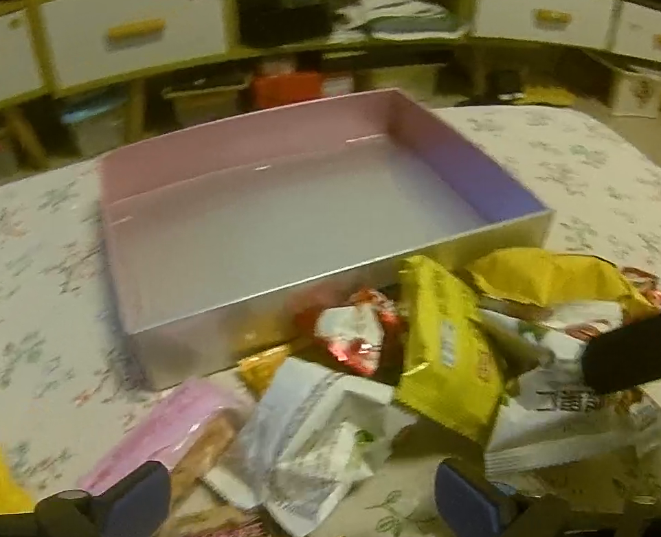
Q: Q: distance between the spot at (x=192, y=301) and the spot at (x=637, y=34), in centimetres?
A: About 150.9 cm.
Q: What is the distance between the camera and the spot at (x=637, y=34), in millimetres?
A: About 1191 mm.
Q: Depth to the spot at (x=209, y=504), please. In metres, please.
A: About 0.209 m.
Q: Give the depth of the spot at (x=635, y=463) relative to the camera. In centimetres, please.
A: About 21.9 cm.
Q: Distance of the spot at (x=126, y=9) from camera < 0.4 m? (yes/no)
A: No.
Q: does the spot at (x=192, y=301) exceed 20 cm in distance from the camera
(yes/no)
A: Yes.
